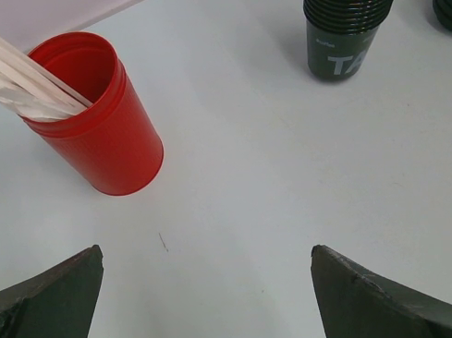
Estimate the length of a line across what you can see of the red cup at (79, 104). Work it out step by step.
Actual size ≈ 17.8 cm
Edges: (47, 40), (124, 194)
Size in the image = sqrt((124 - 47)^2 + (194 - 40)^2) = 172 px
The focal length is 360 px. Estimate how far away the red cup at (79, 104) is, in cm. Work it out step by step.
Distance from the camera = focal length * actual size / size in the image = 360 * 17.8 / 172 = 37.3 cm
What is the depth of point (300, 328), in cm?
35.8
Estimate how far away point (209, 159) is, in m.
0.445
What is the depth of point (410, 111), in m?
0.425
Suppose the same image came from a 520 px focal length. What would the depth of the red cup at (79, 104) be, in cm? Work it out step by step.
Distance from the camera = focal length * actual size / size in the image = 520 * 17.8 / 172 = 53.8 cm
